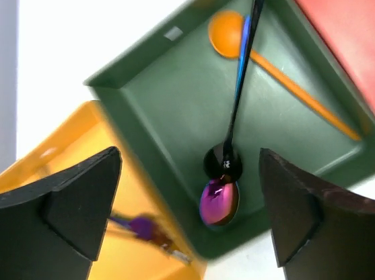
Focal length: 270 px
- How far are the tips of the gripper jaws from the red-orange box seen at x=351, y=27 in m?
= 0.206
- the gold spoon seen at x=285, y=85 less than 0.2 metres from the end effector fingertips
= Yes.
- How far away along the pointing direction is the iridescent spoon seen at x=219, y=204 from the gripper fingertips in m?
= 0.020
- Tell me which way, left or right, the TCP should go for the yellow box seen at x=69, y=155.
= left
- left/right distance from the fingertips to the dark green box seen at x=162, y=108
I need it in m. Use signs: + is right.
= -0.035
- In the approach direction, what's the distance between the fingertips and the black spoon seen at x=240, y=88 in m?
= 0.113
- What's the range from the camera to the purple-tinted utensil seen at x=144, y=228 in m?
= 0.289
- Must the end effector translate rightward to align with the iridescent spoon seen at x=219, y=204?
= Yes.
